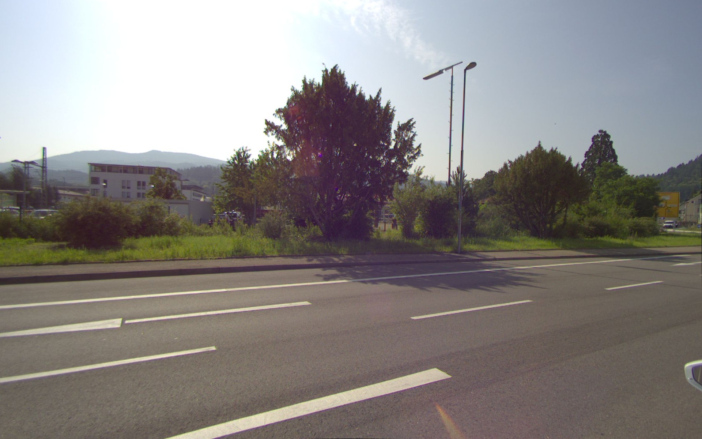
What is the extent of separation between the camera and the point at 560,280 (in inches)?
380

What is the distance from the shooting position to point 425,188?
2105 cm

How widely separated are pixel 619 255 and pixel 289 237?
16016 millimetres

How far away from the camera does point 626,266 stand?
13.3m

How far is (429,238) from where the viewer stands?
1700 cm

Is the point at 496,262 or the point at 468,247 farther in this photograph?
the point at 468,247

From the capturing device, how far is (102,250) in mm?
10783

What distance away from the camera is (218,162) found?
3309 centimetres

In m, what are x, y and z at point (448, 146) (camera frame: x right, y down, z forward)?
(5.75, -4.46, 21.97)

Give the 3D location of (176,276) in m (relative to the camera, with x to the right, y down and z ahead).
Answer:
(-4.47, 1.33, 9.11)

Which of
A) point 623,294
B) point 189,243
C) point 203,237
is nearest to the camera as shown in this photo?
point 623,294

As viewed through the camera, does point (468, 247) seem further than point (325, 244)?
Yes

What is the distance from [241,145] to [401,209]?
2061cm

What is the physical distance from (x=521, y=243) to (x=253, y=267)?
46.8ft

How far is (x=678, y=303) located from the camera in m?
6.91

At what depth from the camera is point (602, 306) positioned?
673 cm

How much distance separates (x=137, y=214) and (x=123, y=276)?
706 centimetres

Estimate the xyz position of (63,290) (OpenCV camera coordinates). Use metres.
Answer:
(-5.79, 1.31, 7.19)

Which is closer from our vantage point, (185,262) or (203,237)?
(185,262)

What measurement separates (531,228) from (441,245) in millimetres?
11376

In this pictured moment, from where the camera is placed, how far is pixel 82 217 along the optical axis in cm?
1187

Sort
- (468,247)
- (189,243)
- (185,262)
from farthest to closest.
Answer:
1. (468,247)
2. (189,243)
3. (185,262)

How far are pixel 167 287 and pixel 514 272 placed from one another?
374 inches
